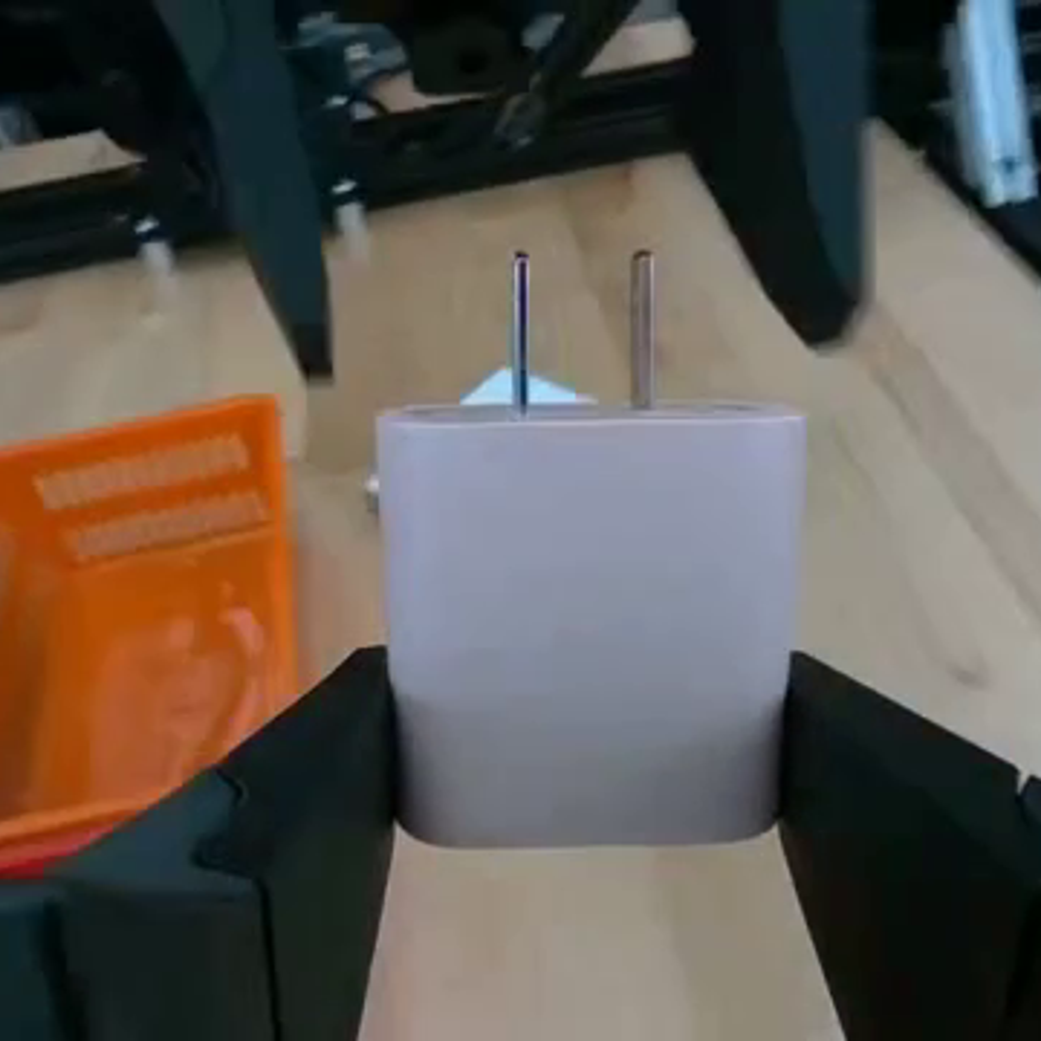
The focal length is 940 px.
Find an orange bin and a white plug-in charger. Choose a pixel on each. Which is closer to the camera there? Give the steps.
Orange bin: at (102, 666), depth ≈ 33.0 cm
White plug-in charger: at (591, 524), depth ≈ 8.7 cm
Compare the depths: 8.7 < 33.0
Closer: white plug-in charger
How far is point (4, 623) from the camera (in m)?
0.313
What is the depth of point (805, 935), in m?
0.242
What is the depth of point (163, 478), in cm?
34.1
